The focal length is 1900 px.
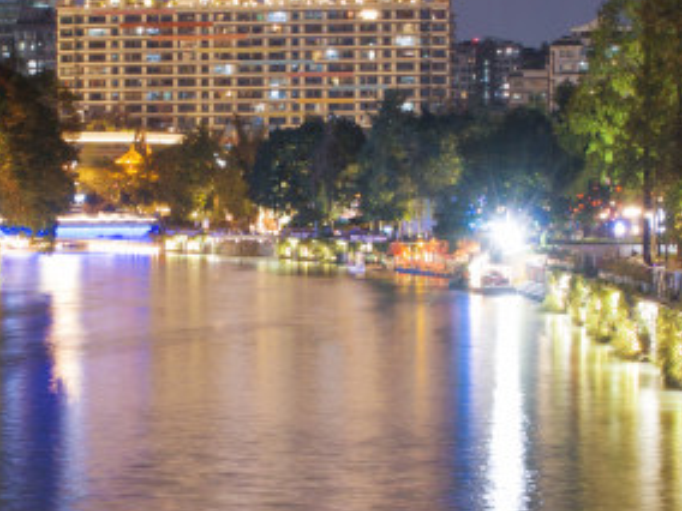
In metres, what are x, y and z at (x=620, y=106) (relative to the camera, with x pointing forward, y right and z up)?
(62.62, 9.15, 4.86)

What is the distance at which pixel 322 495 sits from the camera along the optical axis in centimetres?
2447

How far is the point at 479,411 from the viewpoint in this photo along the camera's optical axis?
3501cm

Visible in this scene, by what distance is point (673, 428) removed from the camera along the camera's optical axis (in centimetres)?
3255

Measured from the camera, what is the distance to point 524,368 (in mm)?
44896

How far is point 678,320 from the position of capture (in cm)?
4138

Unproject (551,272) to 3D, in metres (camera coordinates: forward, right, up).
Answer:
(74.97, 8.26, -0.67)

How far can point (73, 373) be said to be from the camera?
42.8 meters

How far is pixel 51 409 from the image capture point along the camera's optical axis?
35108 mm

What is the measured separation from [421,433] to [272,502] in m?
8.08

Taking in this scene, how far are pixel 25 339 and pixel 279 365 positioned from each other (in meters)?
12.7

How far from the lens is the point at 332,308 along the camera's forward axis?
233ft

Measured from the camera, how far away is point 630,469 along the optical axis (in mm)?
27281

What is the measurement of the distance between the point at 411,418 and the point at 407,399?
320 centimetres

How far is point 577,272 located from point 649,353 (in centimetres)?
1923

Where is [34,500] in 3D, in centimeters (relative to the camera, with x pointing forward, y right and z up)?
(2386, -389, -311)
